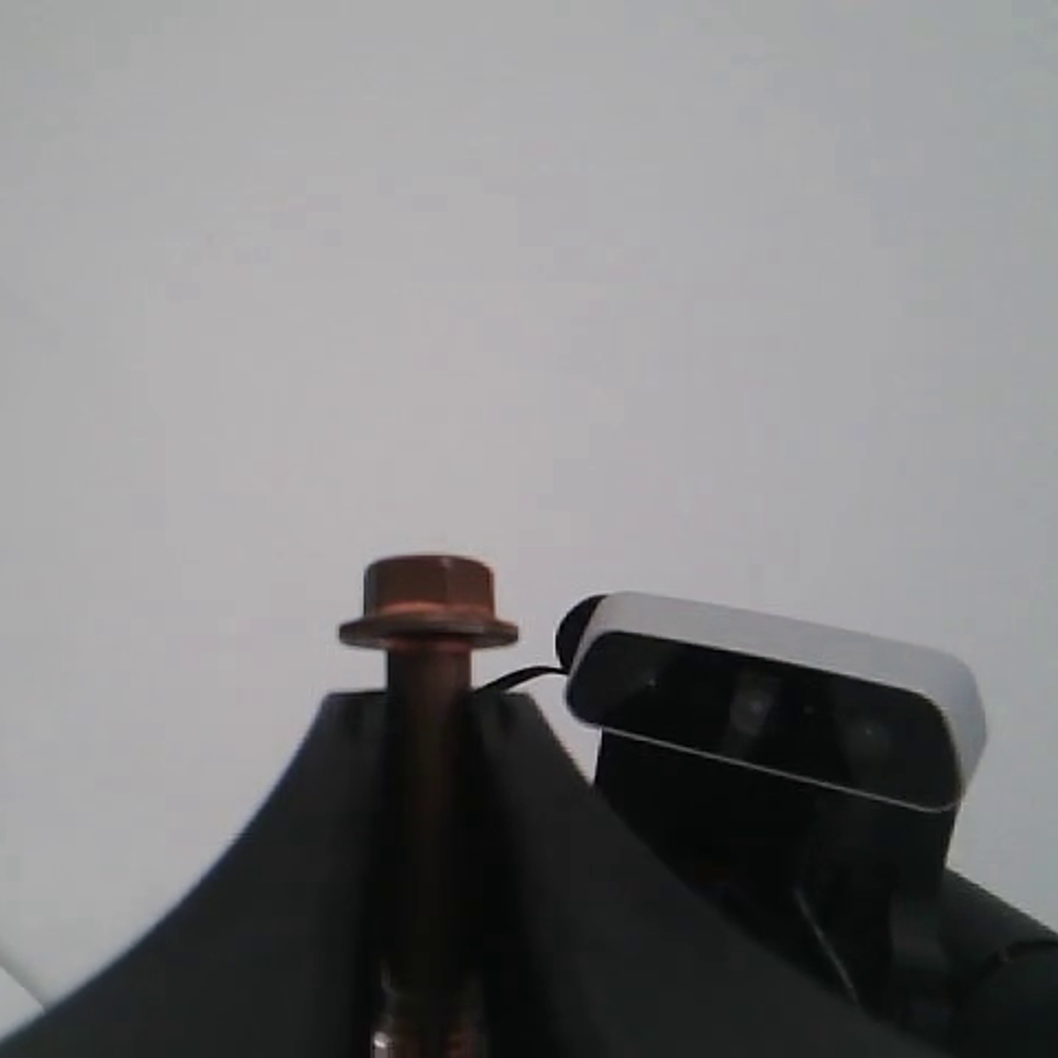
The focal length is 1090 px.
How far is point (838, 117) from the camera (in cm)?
67.2
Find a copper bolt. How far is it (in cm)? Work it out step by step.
Pixel: (428, 605)
Endpoints: (385, 957), (438, 557)
Span in the image = √((438 − 385)² + (957 − 557)²) = 403 px
Real span ≈ 4.0 cm
Distance = focal length × real span / span in the image = 1090 × 4.0 / 403 = 10.8 cm
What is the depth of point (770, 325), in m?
0.67
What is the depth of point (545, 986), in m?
0.07
